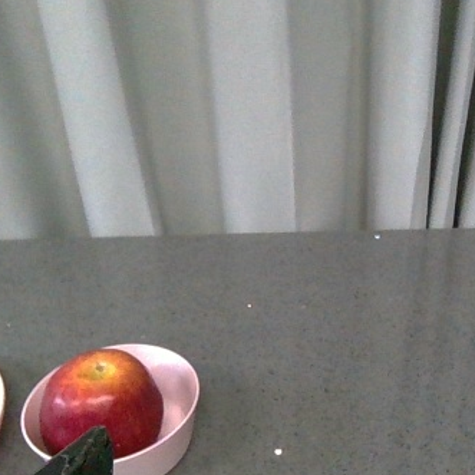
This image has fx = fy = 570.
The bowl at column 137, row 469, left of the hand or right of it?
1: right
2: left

2

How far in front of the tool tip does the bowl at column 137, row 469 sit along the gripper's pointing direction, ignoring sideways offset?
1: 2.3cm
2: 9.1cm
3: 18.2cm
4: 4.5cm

3

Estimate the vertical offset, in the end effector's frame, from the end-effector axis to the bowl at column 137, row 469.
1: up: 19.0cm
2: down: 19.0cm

2

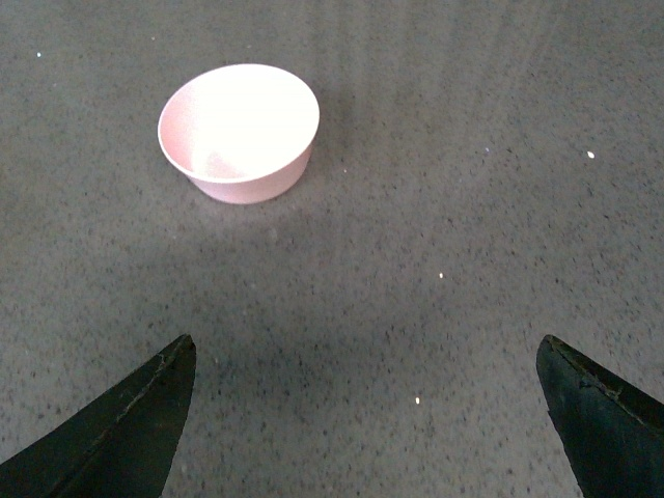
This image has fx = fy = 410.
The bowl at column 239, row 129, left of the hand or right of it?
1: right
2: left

2

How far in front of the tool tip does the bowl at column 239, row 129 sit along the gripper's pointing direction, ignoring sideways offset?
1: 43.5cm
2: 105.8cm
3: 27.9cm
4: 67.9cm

3

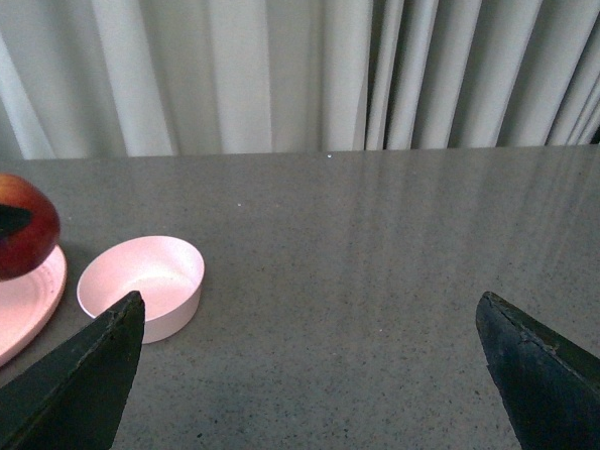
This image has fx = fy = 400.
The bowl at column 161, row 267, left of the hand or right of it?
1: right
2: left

2

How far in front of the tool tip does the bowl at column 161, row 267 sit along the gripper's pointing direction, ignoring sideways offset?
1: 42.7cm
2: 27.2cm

2

